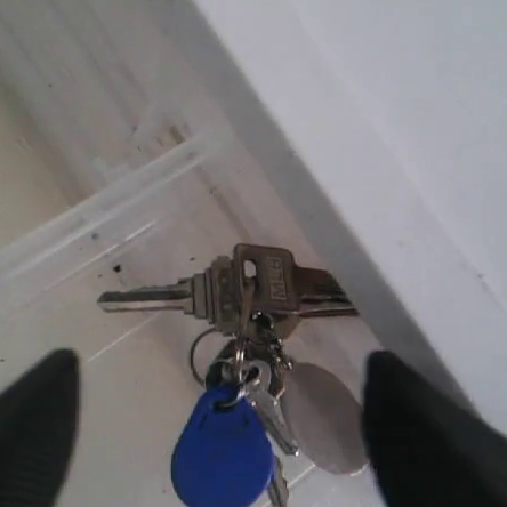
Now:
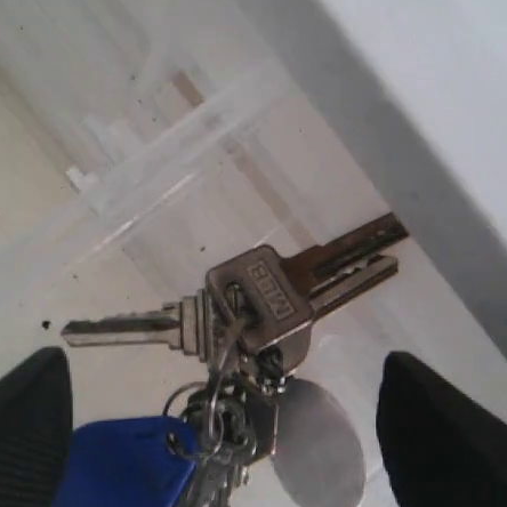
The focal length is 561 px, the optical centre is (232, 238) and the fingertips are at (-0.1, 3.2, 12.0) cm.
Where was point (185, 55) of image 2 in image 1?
[178, 111]
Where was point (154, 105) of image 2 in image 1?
[150, 151]
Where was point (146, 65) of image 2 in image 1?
[145, 116]
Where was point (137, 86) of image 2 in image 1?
[137, 134]
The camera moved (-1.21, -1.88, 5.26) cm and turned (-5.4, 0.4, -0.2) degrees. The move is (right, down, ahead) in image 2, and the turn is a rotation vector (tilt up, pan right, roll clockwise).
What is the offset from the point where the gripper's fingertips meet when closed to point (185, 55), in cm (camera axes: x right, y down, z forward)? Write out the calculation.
In image 1: (178, 111)
Lens distortion: small, but the shift is too small to rely on once the turn is undone
Depth ≈ 31.3 cm
Right of the camera = (x - centre x) * depth / focal length = (185 - 232) * 31.3 / 561 = -2.6 cm
Down from the camera = (y - centre y) * depth / focal length = (55 - 238) * 31.3 / 561 = -10.2 cm
Offset = (right, down, depth) - fingertips = (-2.6, -10.2, 31.3) - (-0.1, 3.2, 12.0) = (-2.5, -13.4, 19.3) cm
Would closing now pinch that exact spot? no
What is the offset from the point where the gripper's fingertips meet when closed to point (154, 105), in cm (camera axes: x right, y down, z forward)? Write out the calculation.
In image 1: (150, 151)
Lens distortion: small
Corrected for the turn = (150, 151) rotated by (5.4, -0.4, 0.2) degrees = (145, 95)
Parallax in y = 95 - 105 = -10 px
Pixels from centre = 95 - 238 = -143 px
Depth = (focal length * move down - pixels from centre * move ahead) / parallax = (561 * (-1.88) - (-143) * 5.26) / (-10) = (-1054.68 - (-752.18)) / (-10) = -302.5 / (-10) = 30.2 cm
Right of the camera = (x - centre x) * depth / focal length = (154 - 232) * 30.2 / 561 = -4.2 cm
Down from the camera = (y - centre y) * depth / focal length = (105 - 238) * 30.2 / 561 = -7.2 cm
Offset = (right, down, depth) - fingertips = (-4.2, -7.2, 30.2) - (-0.1, 3.2, 12.0) = (-4.1, -10.4, 18.2) cm
Would closing now pinch that exact spot? no
